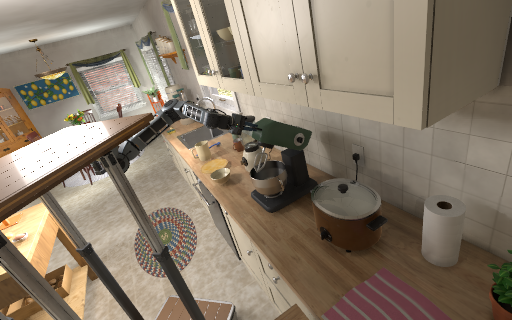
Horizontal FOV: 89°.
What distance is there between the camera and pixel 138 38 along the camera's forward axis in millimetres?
5830

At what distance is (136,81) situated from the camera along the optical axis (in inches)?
240.06

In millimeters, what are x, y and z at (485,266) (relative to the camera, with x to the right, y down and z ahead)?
(774, 359, 883)

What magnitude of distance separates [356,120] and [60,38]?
609.4 centimetres

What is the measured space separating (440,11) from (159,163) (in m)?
4.824

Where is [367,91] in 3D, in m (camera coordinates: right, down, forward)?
(0.292, -0.180, 0.686)

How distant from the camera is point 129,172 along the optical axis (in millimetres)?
4784

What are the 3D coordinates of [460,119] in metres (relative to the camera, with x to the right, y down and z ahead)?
(0.642, -0.127, 0.822)

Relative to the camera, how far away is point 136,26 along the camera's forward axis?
5.387 meters

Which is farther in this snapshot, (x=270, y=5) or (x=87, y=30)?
(x=87, y=30)

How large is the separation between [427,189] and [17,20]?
4074mm

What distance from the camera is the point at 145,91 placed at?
624.9cm

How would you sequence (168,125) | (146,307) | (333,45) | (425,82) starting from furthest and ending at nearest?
(146,307), (168,125), (333,45), (425,82)

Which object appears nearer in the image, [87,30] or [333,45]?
[333,45]

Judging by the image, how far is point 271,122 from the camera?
128.5cm

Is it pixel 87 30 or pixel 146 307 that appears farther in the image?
pixel 87 30

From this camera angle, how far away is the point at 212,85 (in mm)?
1730

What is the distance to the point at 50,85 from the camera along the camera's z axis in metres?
5.443

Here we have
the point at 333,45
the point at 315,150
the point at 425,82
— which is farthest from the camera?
the point at 315,150

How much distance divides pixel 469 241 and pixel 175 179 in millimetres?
3725

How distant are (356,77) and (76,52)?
6.607 m

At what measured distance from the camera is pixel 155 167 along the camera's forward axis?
15.405ft

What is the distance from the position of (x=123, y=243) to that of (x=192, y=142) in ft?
4.557
